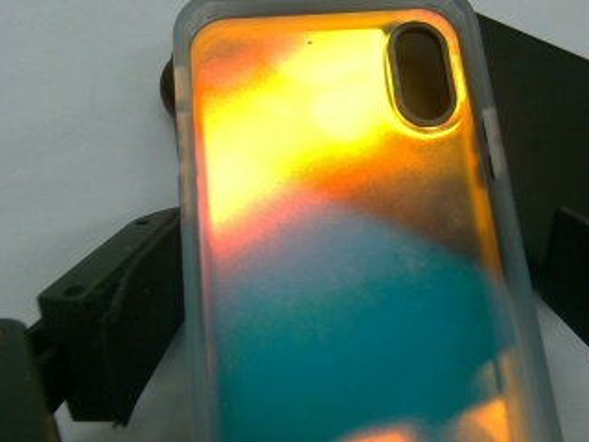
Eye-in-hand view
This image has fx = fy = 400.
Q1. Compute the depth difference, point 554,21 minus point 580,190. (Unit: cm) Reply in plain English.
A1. 4 cm farther.

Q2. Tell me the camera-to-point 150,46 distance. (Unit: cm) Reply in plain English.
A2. That's 13 cm.

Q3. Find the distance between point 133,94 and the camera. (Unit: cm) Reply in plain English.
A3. 12 cm.

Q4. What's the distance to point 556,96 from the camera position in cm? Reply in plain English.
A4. I'd say 11 cm.

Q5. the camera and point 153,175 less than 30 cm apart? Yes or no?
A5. yes

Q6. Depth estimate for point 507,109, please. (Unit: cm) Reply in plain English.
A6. 11 cm or so.

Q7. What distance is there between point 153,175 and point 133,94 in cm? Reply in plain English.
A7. Approximately 3 cm.

